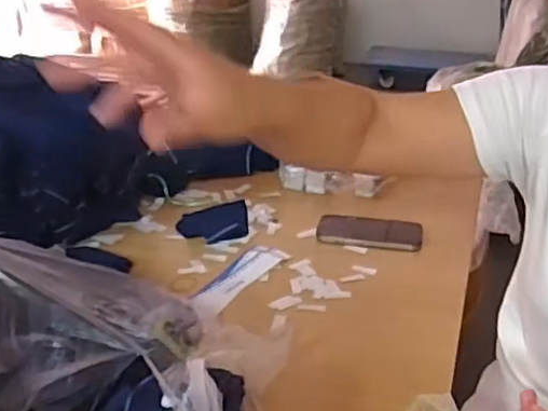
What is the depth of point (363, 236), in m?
0.93
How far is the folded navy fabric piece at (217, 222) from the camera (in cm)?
91.4
